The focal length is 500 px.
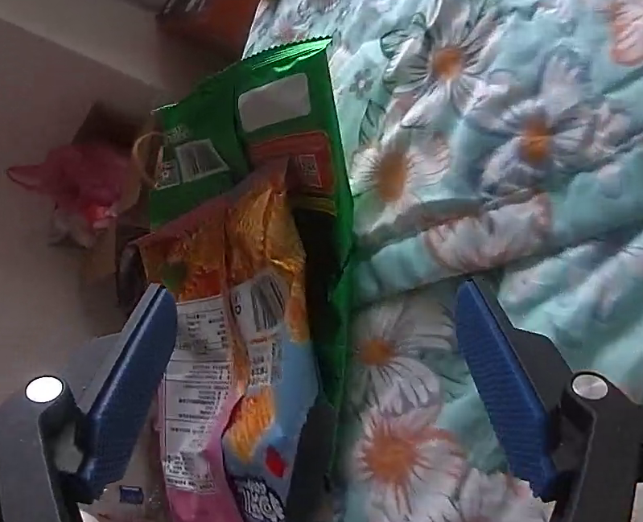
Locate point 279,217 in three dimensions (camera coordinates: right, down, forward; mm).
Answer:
(-20, -21, 238)

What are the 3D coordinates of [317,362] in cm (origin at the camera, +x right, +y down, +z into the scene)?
(-0.2, 4.8, 23.1)

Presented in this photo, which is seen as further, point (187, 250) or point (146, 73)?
point (146, 73)

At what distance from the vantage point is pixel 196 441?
27.5 cm

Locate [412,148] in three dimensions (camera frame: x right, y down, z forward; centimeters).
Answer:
(4.2, -5.1, 22.1)

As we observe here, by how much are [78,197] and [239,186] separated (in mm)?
1236

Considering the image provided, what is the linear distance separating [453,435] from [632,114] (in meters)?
0.136

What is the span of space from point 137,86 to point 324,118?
3.874 ft

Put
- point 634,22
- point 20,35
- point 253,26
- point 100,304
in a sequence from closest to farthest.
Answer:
1. point 634,22
2. point 253,26
3. point 20,35
4. point 100,304

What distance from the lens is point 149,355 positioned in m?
0.100

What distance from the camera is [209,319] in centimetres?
29.7

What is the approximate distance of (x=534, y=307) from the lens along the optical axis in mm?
170

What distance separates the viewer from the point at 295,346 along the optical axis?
0.224m

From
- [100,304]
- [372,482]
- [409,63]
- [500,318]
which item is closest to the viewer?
[500,318]

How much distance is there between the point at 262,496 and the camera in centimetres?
22.5

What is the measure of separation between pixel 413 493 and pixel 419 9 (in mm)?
233

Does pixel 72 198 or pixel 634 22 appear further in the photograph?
pixel 72 198

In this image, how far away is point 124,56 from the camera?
46.16 inches

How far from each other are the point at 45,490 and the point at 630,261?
0.168m

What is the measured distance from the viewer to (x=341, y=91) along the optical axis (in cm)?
27.5

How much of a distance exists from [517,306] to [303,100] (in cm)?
13.0

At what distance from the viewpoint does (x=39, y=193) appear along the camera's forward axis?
1.320 m

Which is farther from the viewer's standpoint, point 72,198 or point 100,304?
point 100,304
